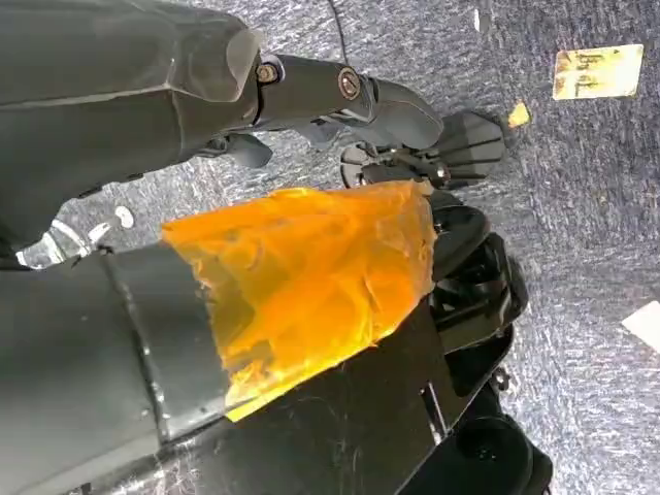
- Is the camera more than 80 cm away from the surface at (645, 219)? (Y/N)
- N.
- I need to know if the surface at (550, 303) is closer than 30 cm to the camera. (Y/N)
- N.
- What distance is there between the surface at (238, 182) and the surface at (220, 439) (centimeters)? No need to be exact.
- ~73 cm
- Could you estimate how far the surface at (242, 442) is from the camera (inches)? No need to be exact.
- I'd say 6 in.
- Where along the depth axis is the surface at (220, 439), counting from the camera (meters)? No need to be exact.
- It's 0.16 m away.
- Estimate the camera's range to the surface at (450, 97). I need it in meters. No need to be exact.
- The depth is 0.63 m.
